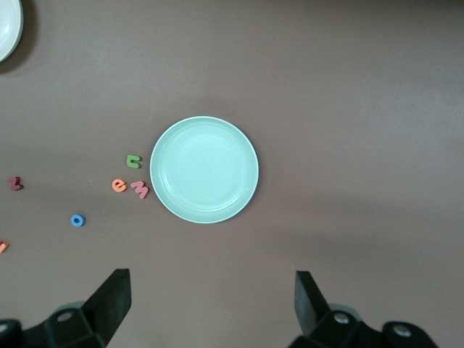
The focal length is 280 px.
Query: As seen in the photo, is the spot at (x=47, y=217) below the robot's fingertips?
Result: no
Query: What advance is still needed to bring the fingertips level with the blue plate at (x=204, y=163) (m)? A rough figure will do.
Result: 0.37 m
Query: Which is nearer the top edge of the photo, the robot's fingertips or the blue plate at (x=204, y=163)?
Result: the blue plate at (x=204, y=163)
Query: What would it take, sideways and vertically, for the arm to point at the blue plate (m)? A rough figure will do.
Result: 0.04 m left; 0.04 m up
